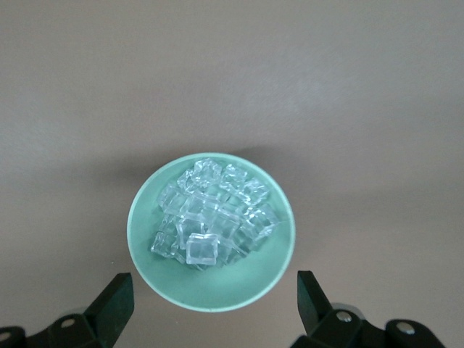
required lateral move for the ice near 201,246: left
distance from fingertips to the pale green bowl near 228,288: 0.10 m
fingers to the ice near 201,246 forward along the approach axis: 0.09 m
